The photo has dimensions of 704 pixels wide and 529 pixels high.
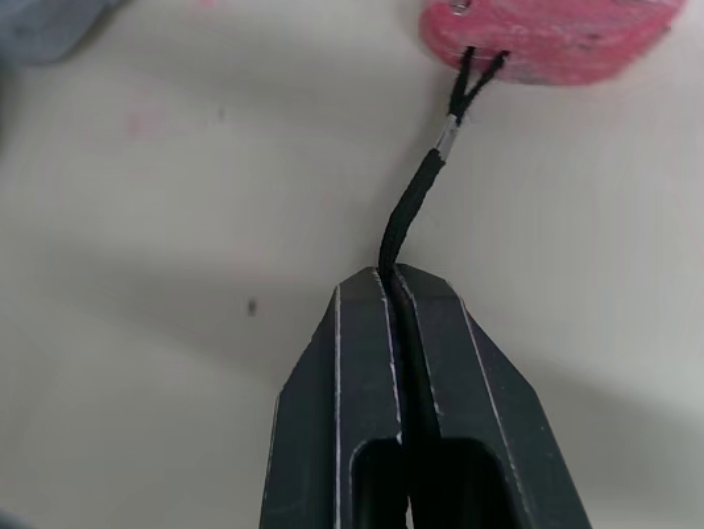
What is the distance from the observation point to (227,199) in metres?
0.112

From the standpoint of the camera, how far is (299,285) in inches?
4.16

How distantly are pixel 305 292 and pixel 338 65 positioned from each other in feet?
0.176

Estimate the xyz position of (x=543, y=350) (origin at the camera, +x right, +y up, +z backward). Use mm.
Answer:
(37, -16, -101)

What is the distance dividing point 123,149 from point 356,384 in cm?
8.5

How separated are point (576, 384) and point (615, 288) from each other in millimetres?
21

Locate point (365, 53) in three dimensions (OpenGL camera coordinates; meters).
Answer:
(0.003, 0.049, -0.119)

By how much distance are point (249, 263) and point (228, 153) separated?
2.6cm

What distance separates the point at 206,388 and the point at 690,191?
0.107 m

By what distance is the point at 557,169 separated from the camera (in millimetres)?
110

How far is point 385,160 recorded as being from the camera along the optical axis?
4.36 inches

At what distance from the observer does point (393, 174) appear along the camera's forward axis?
4.32 inches

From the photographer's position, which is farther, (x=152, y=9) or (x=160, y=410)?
(x=152, y=9)

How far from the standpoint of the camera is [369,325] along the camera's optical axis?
71mm

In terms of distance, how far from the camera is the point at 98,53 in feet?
0.397

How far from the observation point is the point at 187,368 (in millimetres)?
102

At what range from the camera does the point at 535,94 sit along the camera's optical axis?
0.367 feet

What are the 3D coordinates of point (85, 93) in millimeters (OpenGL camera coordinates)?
(-63, 40, -119)

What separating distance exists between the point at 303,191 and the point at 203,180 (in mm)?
23
